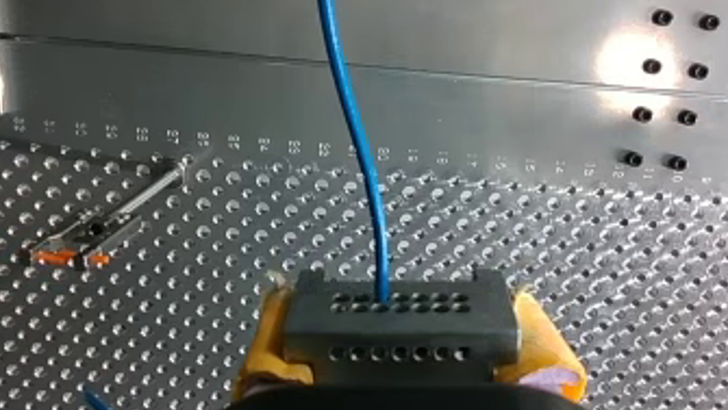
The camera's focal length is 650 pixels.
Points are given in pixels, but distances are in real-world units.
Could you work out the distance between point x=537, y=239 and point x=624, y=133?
The actual distance between point x=537, y=239 and point x=624, y=133 is close to 91 millimeters.
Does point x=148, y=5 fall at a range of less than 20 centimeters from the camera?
No.
